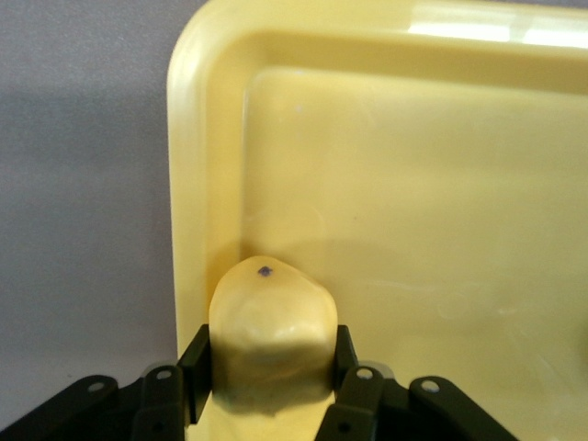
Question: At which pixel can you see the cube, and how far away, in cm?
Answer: not found

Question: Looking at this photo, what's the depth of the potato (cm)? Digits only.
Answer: 13.1

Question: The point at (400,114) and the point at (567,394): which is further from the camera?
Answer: point at (567,394)

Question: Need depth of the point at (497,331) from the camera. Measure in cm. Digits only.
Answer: 19.5

